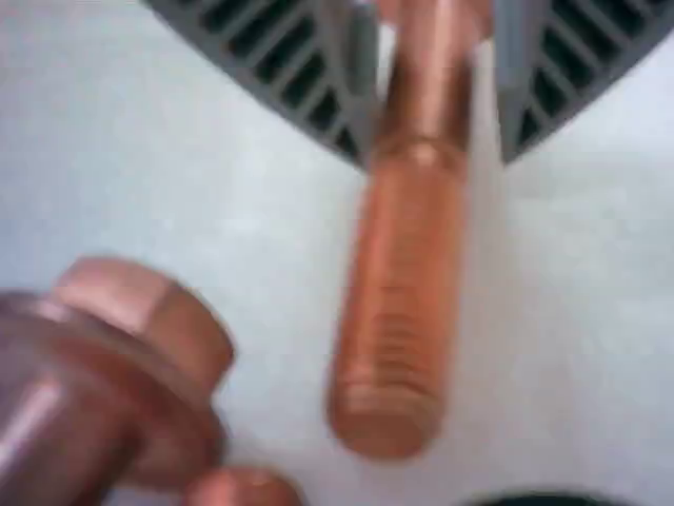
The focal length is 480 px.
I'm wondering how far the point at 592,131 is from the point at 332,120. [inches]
2.3
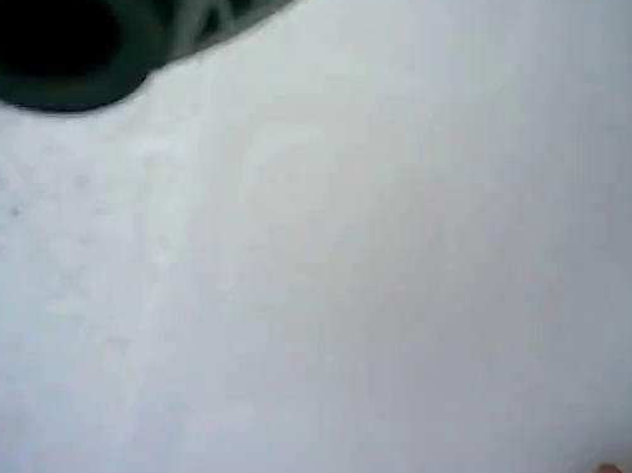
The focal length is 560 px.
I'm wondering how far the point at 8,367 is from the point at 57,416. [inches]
1.3
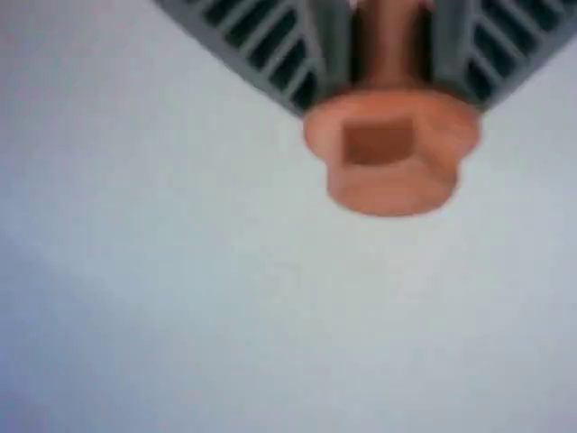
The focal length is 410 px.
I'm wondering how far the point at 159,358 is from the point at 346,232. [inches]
3.4
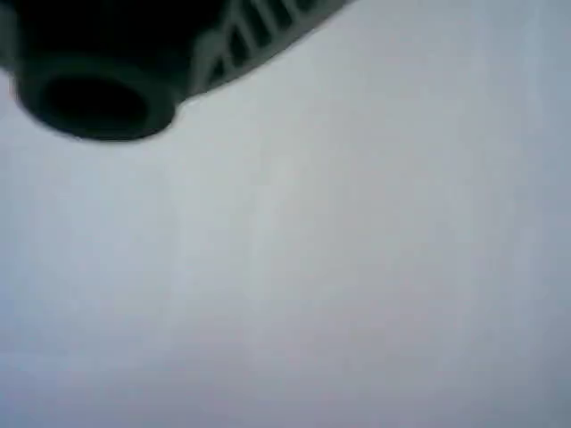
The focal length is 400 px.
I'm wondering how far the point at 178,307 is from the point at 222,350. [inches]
1.5
